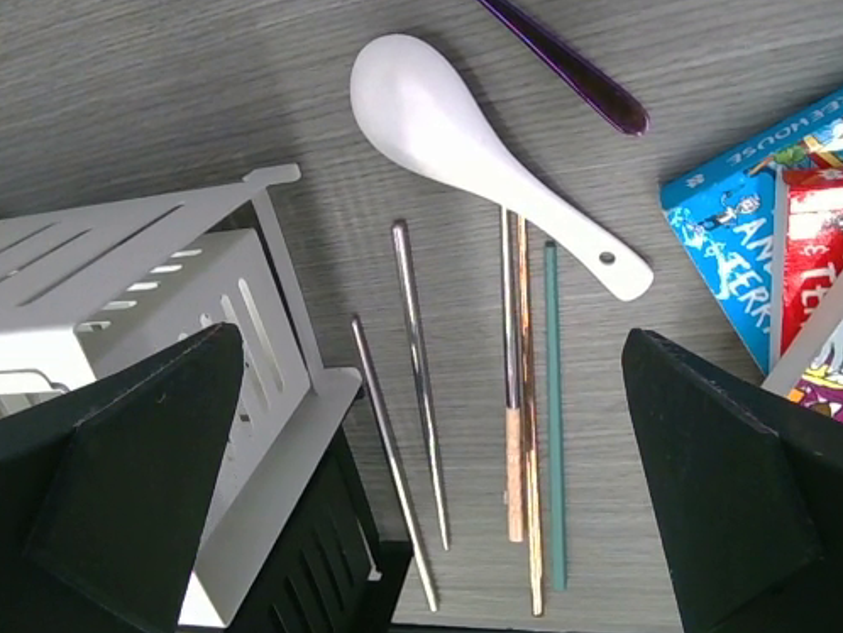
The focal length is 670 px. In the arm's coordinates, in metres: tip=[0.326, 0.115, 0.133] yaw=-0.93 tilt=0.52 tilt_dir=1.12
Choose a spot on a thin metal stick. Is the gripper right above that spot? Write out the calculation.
Thin metal stick: pixel (358, 322)
Going straight down, the gripper lands at: (508, 194)
Error right in the picture ~ -0.066 m
Error up in the picture ~ -0.069 m
Picture right, in the arm's axes = (cos(yaw), sin(yaw)) = (cos(-0.93), sin(-0.93)) = (0.598, -0.802)
Picture up, in the arm's axes = (-sin(yaw), cos(yaw)) = (0.802, 0.598)
Move = error right * picture right + error up * picture up = -0.066 * (0.598, -0.802) + (-0.069) * (0.802, 0.598) = (-0.095, 0.012) m
Goal = tip + move = (0.326, 0.115) + (-0.095, 0.012) = (0.231, 0.127) m
Distance to move = sqrt((-0.095)**2 + 0.012**2) = 0.096 m
Lined up (within 0.02 m)? 0.096 >= 0.02, so no
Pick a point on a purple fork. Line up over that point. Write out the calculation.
Purple fork: pixel (598, 90)
Going straight down, the gripper lands at: (508, 194)
Error right in the picture ~ 0.028 m
Error up in the picture ~ 0.038 m
Picture right, in the arm's axes = (cos(yaw), sin(yaw)) = (cos(-0.93), sin(-0.93)) = (0.598, -0.802)
Picture up, in the arm's axes = (-sin(yaw), cos(yaw)) = (0.802, 0.598)
Move = error right * picture right + error up * picture up = 0.028 * (0.598, -0.802) + 0.038 * (0.802, 0.598) = (0.047, 0.000) m
Goal = tip + move = (0.326, 0.115) + (0.047, 0.000) = (0.373, 0.115) m
Distance to move = sqrt(0.047**2 + 0.000**2) = 0.047 m
Already lined up (within 0.02 m)? 0.047 >= 0.02, so no
